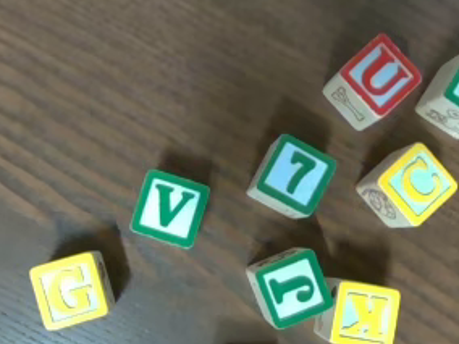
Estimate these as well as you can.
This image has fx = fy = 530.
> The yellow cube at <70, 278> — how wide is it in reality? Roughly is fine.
I'd estimate 3 cm.
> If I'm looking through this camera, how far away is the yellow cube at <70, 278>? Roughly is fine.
Looks like 24 cm.
